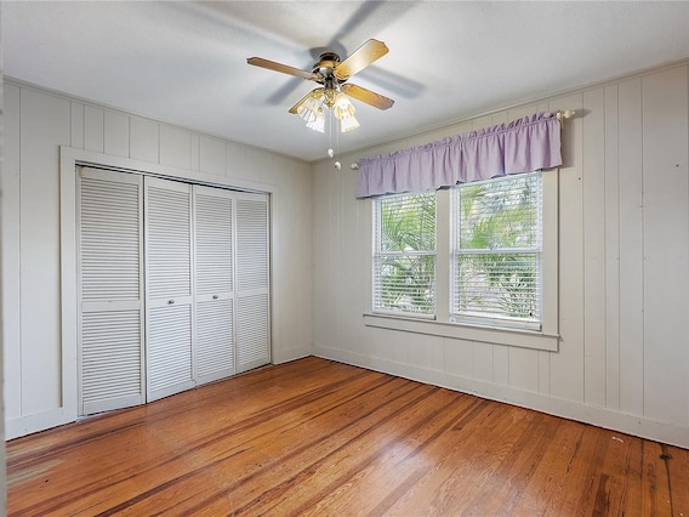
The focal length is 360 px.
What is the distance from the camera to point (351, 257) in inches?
161

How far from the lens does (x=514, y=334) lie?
2851mm

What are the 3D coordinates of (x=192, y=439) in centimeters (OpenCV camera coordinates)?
(-104, 124, 248)

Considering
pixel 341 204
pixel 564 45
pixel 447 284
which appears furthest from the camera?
pixel 341 204

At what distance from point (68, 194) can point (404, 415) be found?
10.1 ft

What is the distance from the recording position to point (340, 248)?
13.8ft

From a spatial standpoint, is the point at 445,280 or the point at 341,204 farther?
the point at 341,204

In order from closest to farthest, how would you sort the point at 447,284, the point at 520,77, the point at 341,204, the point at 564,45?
the point at 564,45, the point at 520,77, the point at 447,284, the point at 341,204

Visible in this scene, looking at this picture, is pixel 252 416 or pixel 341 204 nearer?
pixel 252 416

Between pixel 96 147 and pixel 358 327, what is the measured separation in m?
2.93

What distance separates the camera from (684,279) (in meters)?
2.17

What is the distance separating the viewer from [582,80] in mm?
2419

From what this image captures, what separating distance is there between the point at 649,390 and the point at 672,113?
1.83 meters

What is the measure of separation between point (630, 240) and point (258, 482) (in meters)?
2.81

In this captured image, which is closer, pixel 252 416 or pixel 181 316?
pixel 252 416

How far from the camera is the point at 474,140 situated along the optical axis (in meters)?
3.01

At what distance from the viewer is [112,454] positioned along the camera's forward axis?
2.32 m

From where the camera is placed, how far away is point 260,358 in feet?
13.4

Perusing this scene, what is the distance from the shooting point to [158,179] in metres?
3.27

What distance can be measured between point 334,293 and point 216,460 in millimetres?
2353

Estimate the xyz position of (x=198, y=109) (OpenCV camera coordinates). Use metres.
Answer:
(-1.20, -1.23, 3.00)

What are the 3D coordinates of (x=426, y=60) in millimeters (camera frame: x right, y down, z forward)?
(519, -1249, 2215)

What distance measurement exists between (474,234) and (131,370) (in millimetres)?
3187
